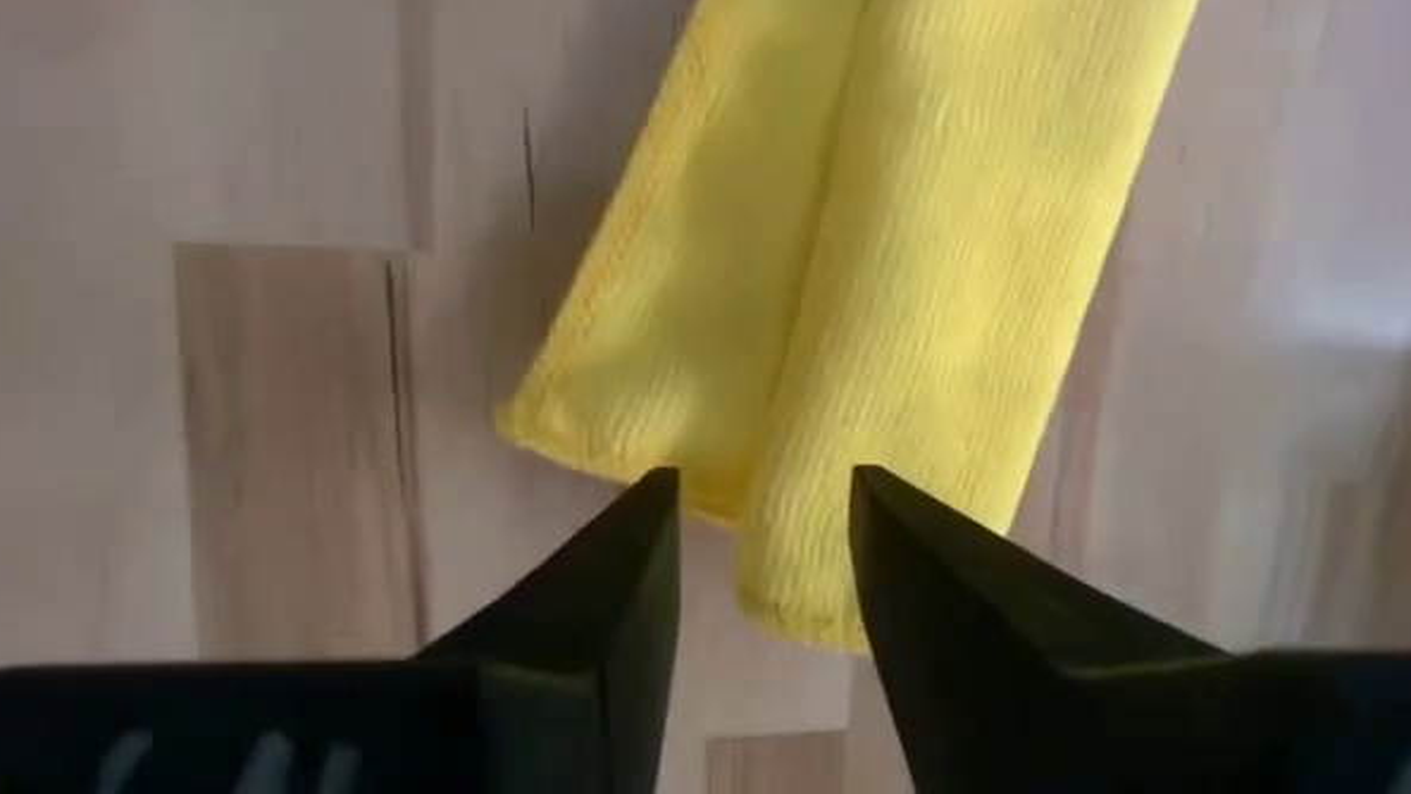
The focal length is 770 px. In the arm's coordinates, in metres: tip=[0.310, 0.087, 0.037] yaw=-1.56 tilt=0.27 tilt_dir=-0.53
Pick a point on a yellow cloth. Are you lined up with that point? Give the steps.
Yellow cloth: pixel (821, 315)
Going straight down, the gripper lands at: (740, 462)
Error right in the image ≈ 0.013 m
Error up in the image ≈ 0.025 m
Image right, in the arm's axes = (cos(yaw), sin(yaw)) = (cos(-1.56), sin(-1.56)) = (0.011, -1.000)
Image up, in the arm's axes = (-sin(yaw), cos(yaw)) = (1.000, 0.011)
Move = error right × image right + error up × image up = 0.013 × (0.011, -1.000) + 0.025 × (1.000, 0.011) = (0.025, -0.013) m
New position = tip + move = (0.310, 0.087) + (0.025, -0.013) = (0.335, 0.074) m
Length of the move = √(0.025² + (-0.013)²) = 0.028 m
Lined up (within 0.02 m)? 0.028 ≥ 0.02, so no
